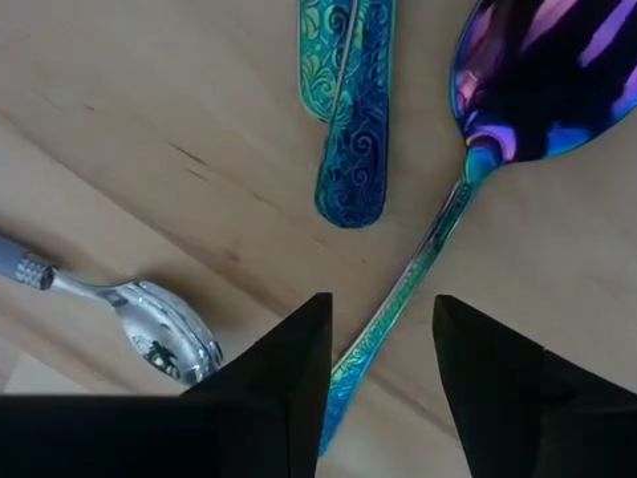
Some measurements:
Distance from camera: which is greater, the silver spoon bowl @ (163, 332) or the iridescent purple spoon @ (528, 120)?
silver spoon bowl
